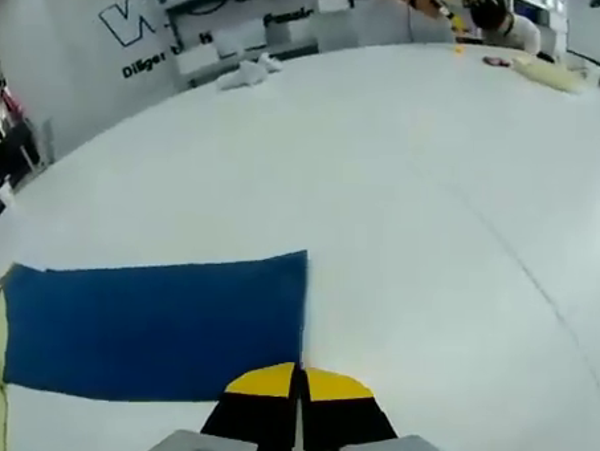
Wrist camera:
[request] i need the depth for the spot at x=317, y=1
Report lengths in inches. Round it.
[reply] 60
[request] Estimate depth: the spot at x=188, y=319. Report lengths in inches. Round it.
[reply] 6
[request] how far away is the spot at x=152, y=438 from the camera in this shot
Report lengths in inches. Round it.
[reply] 4
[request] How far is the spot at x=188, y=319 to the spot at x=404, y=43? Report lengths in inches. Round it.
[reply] 42
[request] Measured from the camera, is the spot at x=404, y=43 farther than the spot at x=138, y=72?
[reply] No.
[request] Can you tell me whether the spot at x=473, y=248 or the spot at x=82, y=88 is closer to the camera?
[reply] spot at x=473, y=248
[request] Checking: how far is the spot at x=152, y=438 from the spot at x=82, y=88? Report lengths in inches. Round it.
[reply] 108
